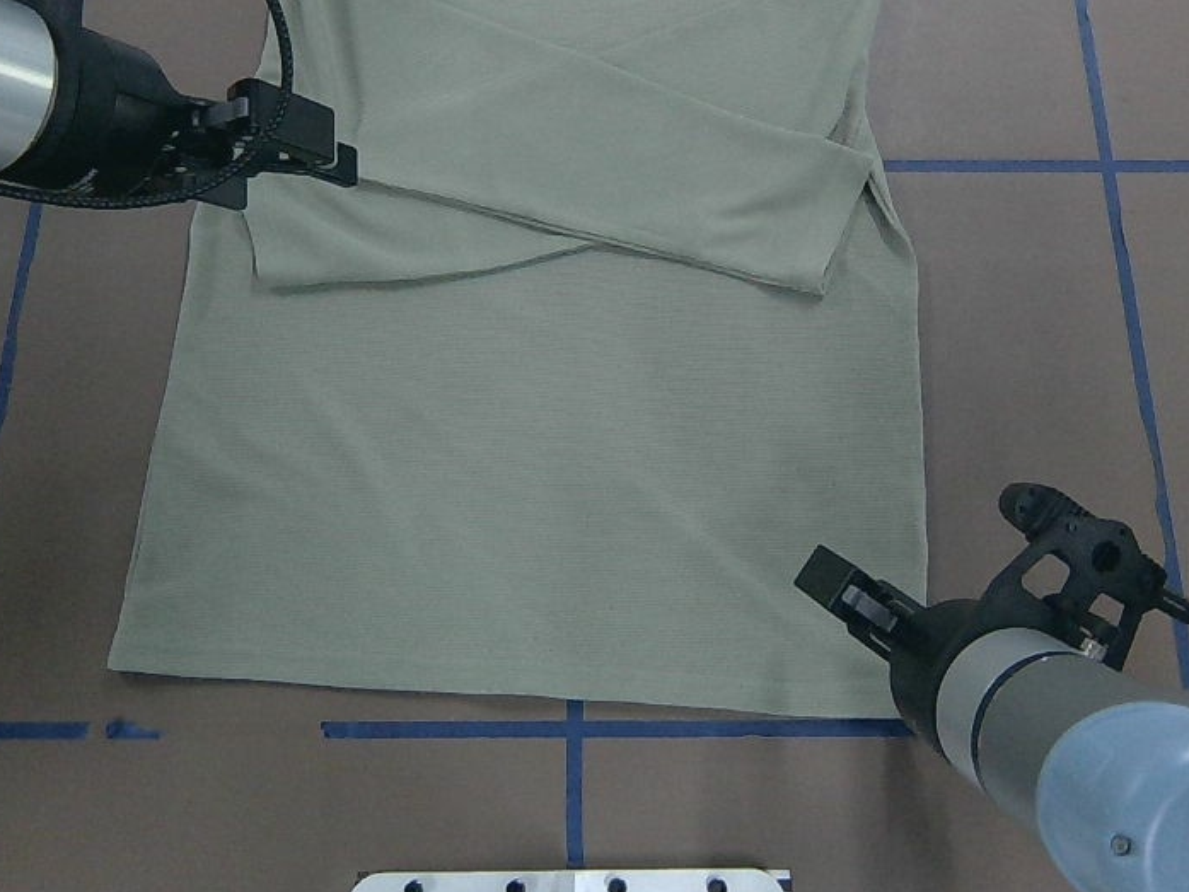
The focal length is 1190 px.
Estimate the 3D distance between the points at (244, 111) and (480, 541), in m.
0.359
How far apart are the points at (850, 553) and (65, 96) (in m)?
0.549
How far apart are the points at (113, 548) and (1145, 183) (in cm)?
78.3
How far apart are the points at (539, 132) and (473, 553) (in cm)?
31.9
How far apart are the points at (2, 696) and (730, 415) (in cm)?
50.7
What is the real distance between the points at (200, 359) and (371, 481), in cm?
15.3
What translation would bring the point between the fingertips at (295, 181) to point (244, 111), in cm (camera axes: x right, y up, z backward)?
0.8, 1.9, 11.9
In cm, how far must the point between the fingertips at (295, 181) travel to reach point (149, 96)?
13.8
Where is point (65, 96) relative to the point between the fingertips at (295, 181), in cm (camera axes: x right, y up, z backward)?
-5.3, 1.8, 16.6
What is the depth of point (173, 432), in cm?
81.5
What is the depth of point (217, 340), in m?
0.848
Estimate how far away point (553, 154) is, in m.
0.893
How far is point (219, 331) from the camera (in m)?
0.850
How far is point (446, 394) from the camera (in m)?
0.829
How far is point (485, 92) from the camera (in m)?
0.911
